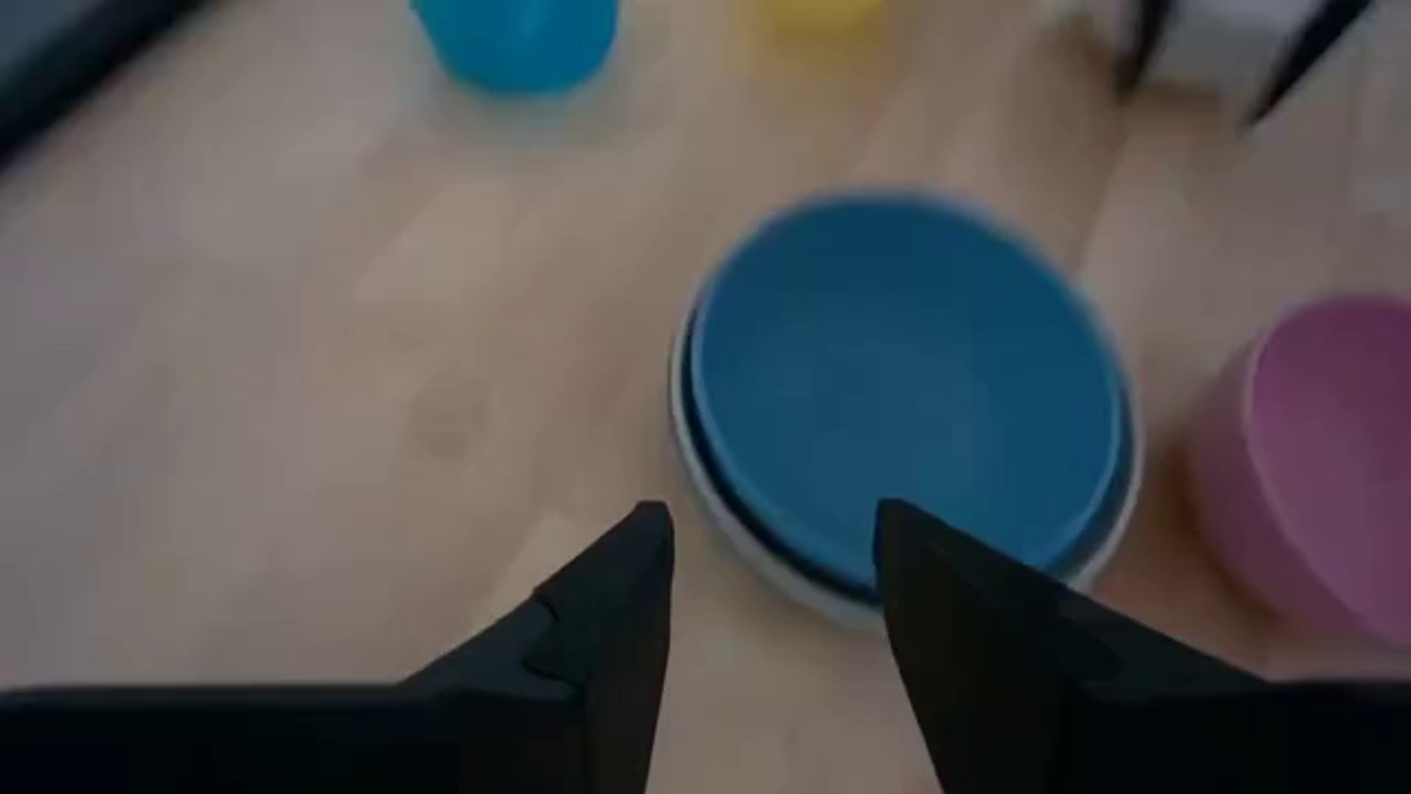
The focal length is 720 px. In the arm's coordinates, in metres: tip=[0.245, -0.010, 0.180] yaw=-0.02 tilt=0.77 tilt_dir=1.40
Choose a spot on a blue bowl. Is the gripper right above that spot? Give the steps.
Blue bowl: at (905, 409)
Going straight down, the gripper lands at: (668, 644)
Gap right in the picture: about 0.095 m
Gap up in the picture: about 0.094 m
Picture right, in the arm's axes = (cos(yaw), sin(yaw)) = (cos(-0.02), sin(-0.02)) = (1.000, -0.020)
Picture up, in the arm's axes = (-sin(yaw), cos(yaw)) = (0.020, 1.000)
Move = gap right * picture right + gap up * picture up = 0.095 * (1.000, -0.020) + 0.094 * (0.020, 1.000) = (0.097, 0.092) m
New position = tip + move = (0.245, -0.010) + (0.097, 0.092) = (0.342, 0.082) m
Distance to move = sqrt(0.097^2 + 0.092^2) = 0.134 m
Lined up (within 0.02 m)? 0.134 >= 0.02, so no
